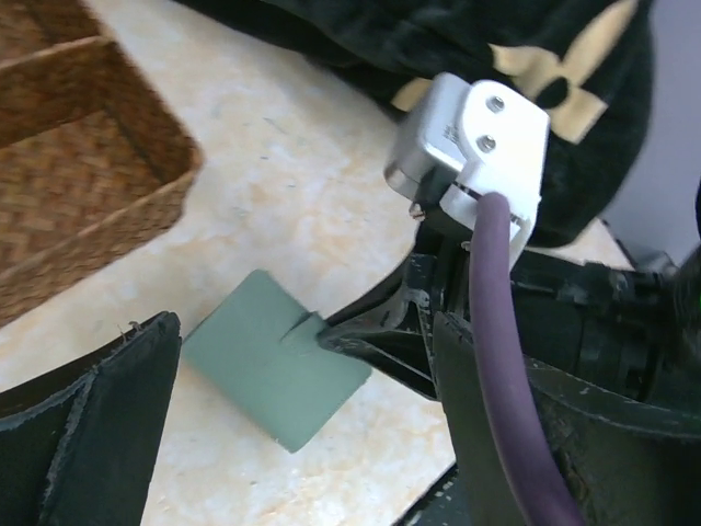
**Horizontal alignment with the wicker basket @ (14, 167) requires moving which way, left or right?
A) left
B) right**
A) left

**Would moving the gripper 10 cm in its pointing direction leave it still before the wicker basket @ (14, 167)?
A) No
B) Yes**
B) Yes

